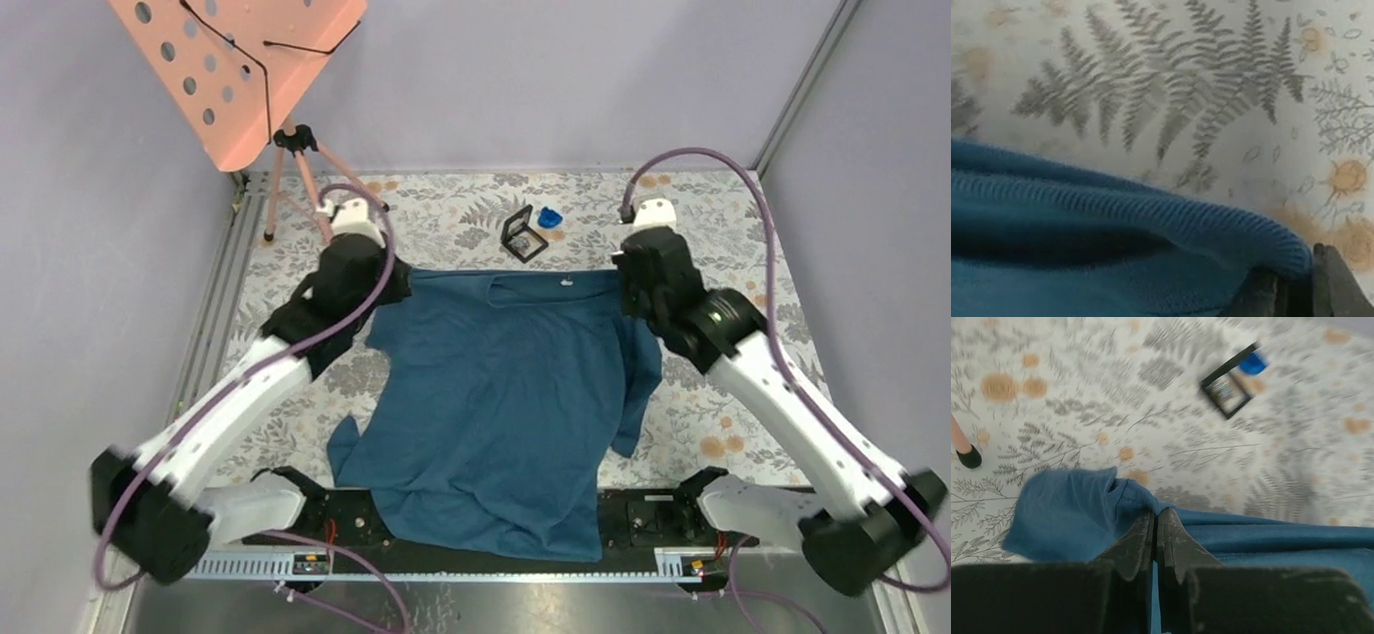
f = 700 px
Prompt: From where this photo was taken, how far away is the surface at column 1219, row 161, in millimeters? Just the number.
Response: 383

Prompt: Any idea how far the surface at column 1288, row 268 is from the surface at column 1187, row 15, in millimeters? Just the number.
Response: 287

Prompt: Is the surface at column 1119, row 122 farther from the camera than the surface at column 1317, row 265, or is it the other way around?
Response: surface at column 1119, row 122

